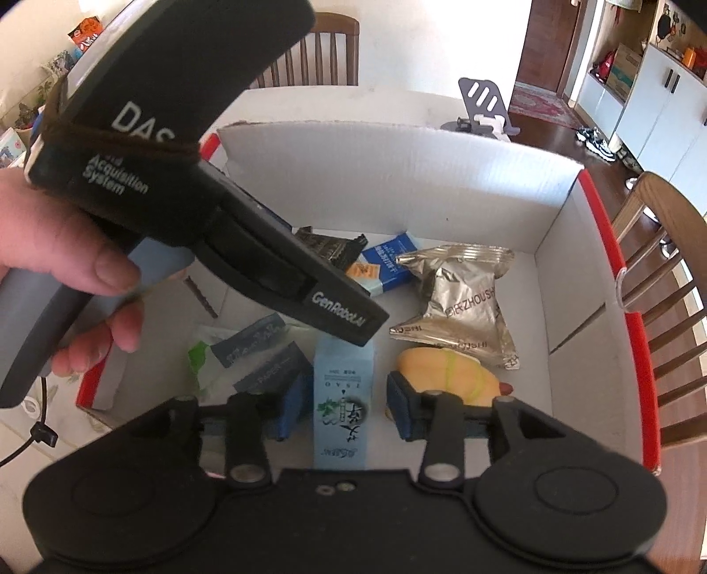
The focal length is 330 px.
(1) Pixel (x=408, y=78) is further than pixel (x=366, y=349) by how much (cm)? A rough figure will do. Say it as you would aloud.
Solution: seventy-three centimetres
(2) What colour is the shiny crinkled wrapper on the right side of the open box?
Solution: The shiny wrapper is gold.
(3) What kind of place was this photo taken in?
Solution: A room in a home
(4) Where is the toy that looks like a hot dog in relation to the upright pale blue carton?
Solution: The hot dog toy is to the right of the pale blue carton.
